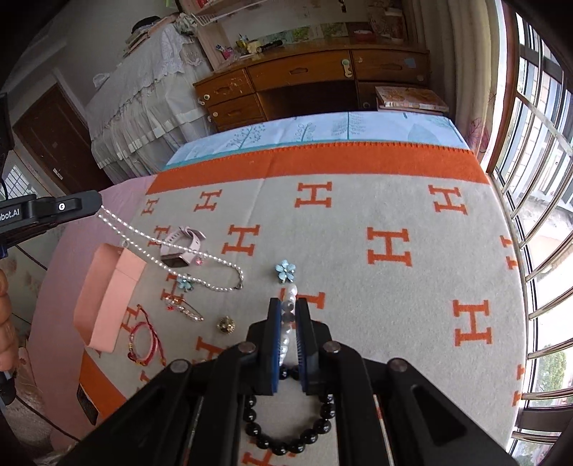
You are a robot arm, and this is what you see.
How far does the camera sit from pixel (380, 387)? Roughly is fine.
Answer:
6cm
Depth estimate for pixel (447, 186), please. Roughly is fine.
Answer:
22cm
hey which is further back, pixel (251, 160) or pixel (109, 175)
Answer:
pixel (109, 175)
